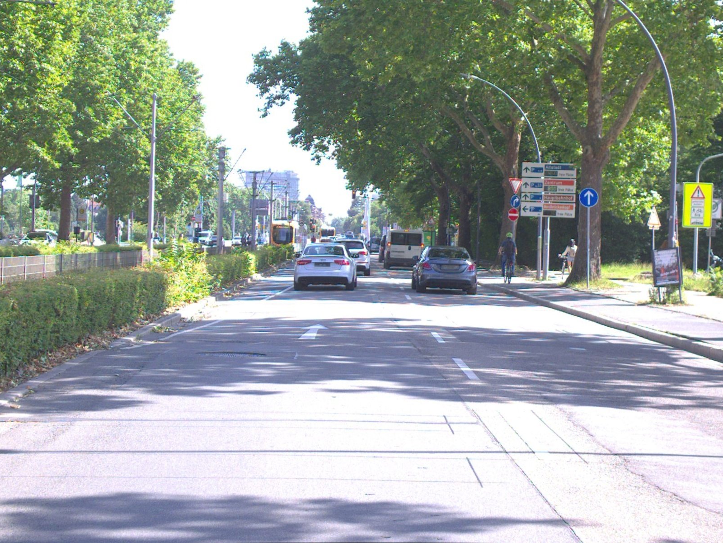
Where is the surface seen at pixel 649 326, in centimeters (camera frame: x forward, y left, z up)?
(2892, -537, -102)

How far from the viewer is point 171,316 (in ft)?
87.1

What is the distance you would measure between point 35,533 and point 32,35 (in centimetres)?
6448

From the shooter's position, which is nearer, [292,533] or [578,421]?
[292,533]

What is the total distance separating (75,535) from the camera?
7.65 meters

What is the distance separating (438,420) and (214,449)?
251 centimetres

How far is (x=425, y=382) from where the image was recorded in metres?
15.7

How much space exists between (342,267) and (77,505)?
3653cm

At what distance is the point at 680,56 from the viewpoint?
152 ft

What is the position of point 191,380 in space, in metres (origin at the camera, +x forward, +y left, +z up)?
(15.24, 1.67, -1.06)

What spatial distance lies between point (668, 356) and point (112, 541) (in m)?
15.3

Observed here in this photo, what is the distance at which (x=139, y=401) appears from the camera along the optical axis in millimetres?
13465

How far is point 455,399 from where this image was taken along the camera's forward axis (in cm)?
1418

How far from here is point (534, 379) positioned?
16.5 m

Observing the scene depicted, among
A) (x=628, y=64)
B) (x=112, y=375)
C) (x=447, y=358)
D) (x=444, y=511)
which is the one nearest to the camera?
(x=444, y=511)

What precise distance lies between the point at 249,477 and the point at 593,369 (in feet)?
31.3

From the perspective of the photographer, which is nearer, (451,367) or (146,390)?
(146,390)

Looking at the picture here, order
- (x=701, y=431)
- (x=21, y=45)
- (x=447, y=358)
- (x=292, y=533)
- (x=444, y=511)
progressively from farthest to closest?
(x=21, y=45)
(x=447, y=358)
(x=701, y=431)
(x=444, y=511)
(x=292, y=533)

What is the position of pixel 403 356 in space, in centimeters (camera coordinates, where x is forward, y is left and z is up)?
(1887, -51, -103)

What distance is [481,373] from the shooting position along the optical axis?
1689cm

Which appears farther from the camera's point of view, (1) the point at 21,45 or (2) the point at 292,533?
(1) the point at 21,45

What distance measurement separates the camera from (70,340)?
59.1 ft

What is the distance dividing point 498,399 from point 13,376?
4530 millimetres
